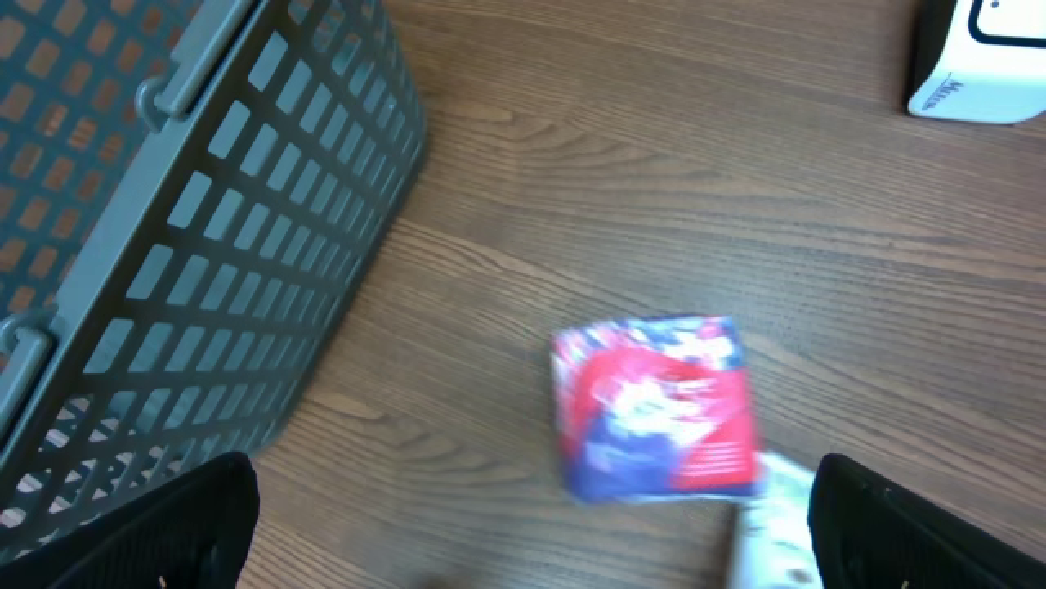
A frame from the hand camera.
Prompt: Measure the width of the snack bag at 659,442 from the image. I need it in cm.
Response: 12.8 cm

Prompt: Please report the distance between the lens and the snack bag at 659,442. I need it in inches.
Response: 13.9 in

